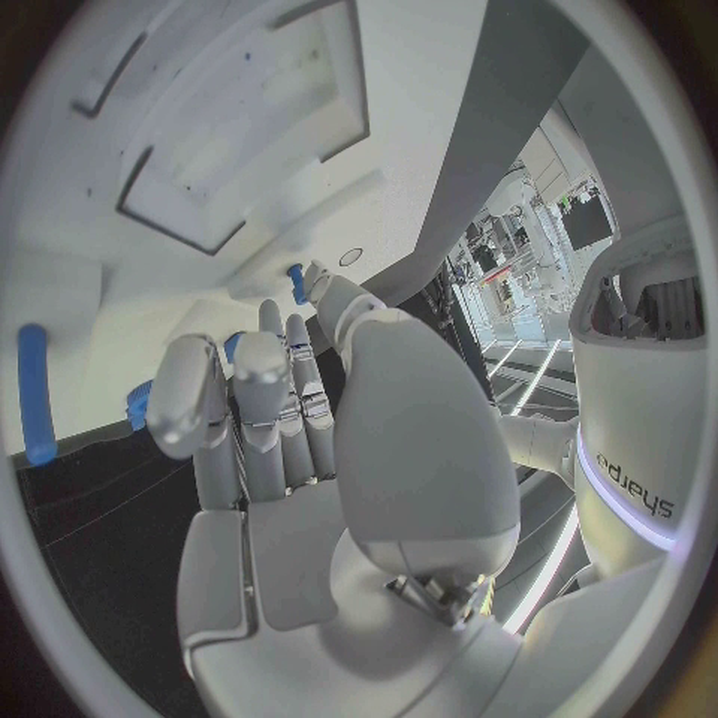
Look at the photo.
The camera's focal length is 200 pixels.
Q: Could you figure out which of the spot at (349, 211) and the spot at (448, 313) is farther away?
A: Probably the spot at (448, 313).
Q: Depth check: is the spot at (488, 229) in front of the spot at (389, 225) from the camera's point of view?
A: nope
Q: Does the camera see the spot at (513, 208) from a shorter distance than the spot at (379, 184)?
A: nope
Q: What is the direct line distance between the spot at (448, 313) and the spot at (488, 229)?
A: They're about 119.2 inches apart.
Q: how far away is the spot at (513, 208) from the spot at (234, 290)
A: Straight line: 105.8 inches.
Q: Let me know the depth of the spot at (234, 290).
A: It's 4.5 inches away.
